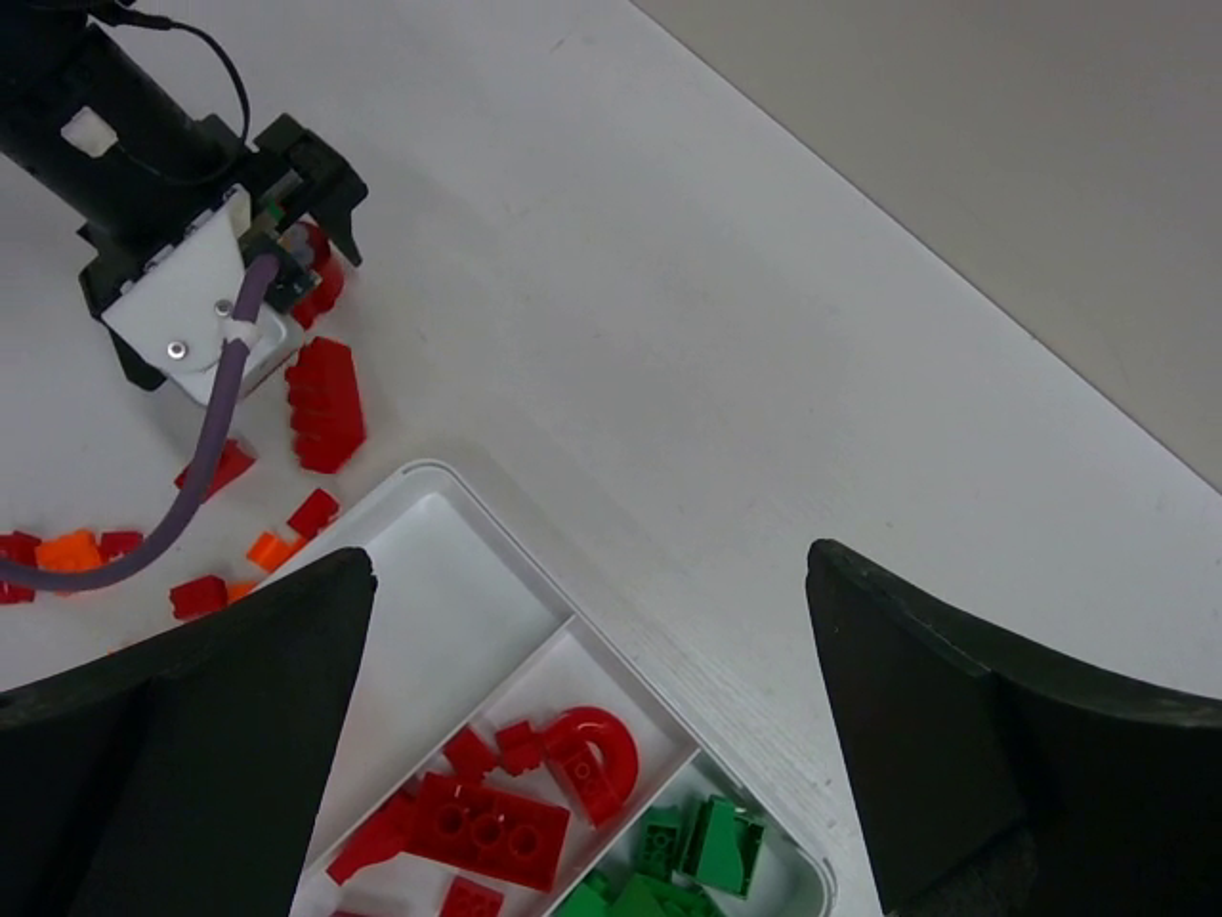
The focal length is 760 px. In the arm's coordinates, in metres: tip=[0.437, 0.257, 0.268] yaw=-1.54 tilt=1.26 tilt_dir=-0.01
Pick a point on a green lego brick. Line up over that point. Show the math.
Green lego brick: at (659, 845)
Spot straight below the gripper: (548, 681)
Offset right in the image ≈ 0.050 m
Offset up in the image ≈ -0.072 m
Image right, in the arm's axes = (cos(yaw), sin(yaw)) = (cos(-1.54), sin(-1.54)) = (0.031, -1.000)
Image up, in the arm's axes = (-sin(yaw), cos(yaw)) = (1.000, 0.031)
Move = offset right × image right + offset up × image up = 0.050 × (0.031, -1.000) + (-0.072) × (1.000, 0.031) = (-0.070, -0.052) m
Target = tip + move = (0.437, 0.257) + (-0.070, -0.052) = (0.367, 0.205) m
Length of the move = √((-0.070)² + (-0.052)²) = 0.087 m
Lined up to begin with (within 0.02 m)? 0.087 ≥ 0.02, so no
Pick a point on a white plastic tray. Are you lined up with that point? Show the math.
White plastic tray: at (482, 644)
Spot straight below the gripper: (548, 681)
Offset right in the image ≈ -0.032 m
Offset up in the image ≈ 0.017 m
Image right, in the arm's axes = (cos(yaw), sin(yaw)) = (cos(-1.54), sin(-1.54)) = (0.031, -1.000)
Image up, in the arm's axes = (-sin(yaw), cos(yaw)) = (1.000, 0.031)
Move = offset right × image right + offset up × image up = -0.032 × (0.031, -1.000) + 0.017 × (1.000, 0.031) = (0.016, 0.033) m
Target = tip + move = (0.437, 0.257) + (0.016, 0.033) = (0.453, 0.290) m
Length of the move = √(0.016² + 0.033²) = 0.037 m
Lined up (within 0.02 m)? 0.037 ≥ 0.02, so no
